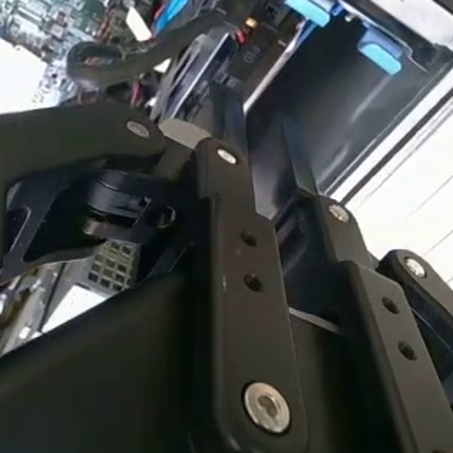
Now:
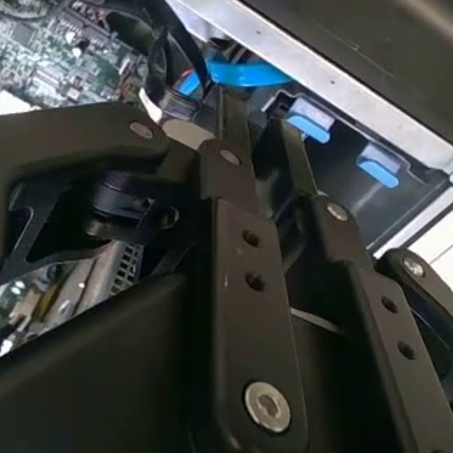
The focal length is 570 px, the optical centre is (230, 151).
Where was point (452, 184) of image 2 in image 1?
out of view
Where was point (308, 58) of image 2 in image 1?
out of view
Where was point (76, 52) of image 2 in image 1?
out of view
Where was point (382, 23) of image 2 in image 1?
out of view
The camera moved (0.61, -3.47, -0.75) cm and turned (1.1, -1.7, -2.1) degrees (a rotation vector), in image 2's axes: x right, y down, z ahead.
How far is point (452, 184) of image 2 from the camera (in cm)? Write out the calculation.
In image 1: out of view, so can't triangulate
Estimated depth ≈ 19.8 cm
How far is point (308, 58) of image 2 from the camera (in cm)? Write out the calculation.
In image 1: out of view, so can't triangulate
Estimated depth ≈ 17.5 cm
